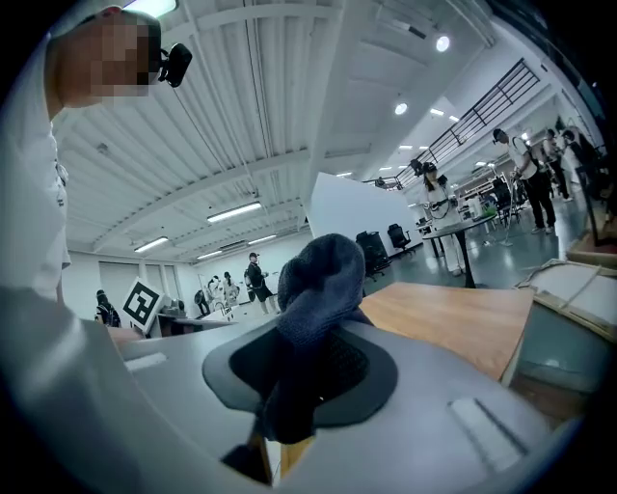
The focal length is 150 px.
Q: depth of pixel column 182, row 277
A: 4.66m
Q: depth of pixel column 351, row 230
A: 4.13m
Q: depth of pixel column 236, row 242
A: 4.95m
